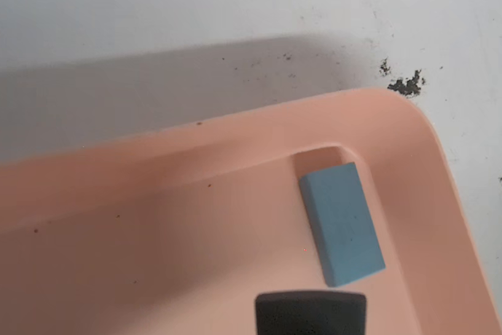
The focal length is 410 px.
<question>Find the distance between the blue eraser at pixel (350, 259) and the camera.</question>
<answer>Around 16.7 cm.</answer>
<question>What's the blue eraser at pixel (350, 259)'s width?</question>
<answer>It's about 2.6 cm across.</answer>
